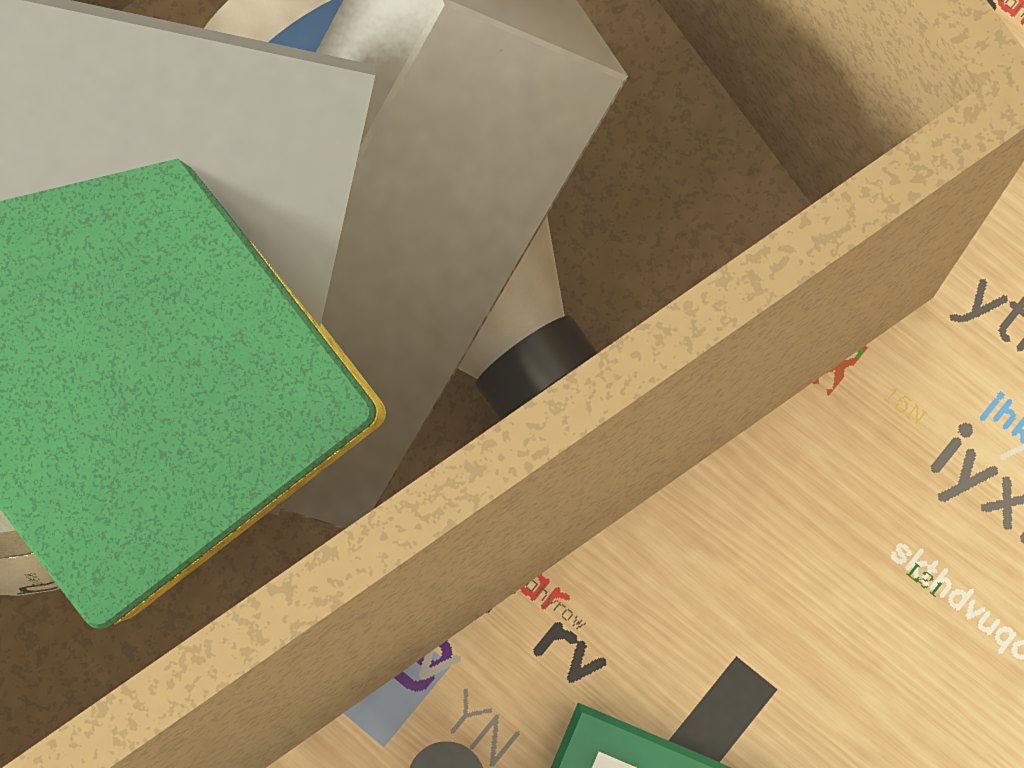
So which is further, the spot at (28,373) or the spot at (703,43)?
The spot at (703,43).

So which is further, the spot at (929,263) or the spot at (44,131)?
The spot at (929,263).

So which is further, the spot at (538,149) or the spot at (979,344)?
The spot at (979,344).

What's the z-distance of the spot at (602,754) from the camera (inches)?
24.4 in.

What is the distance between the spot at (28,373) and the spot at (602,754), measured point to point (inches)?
7.6 in.

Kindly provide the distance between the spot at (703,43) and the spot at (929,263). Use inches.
4.1 in.

